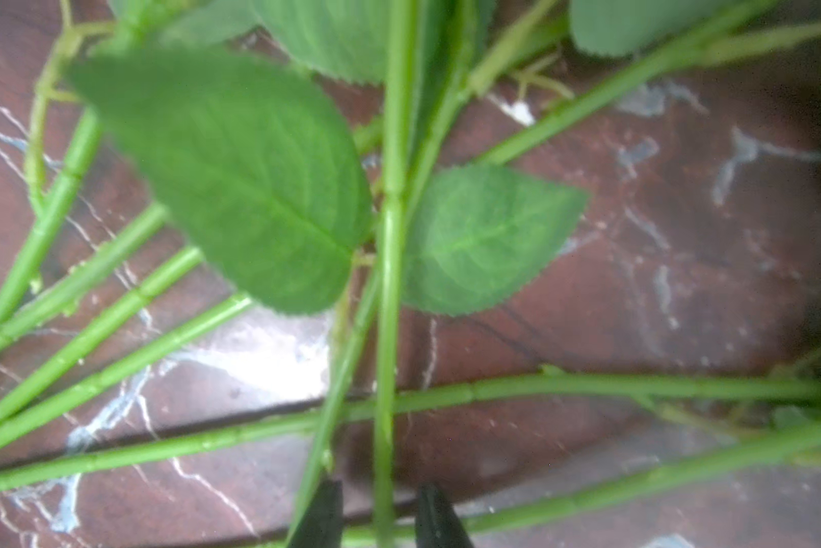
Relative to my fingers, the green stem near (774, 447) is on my right.
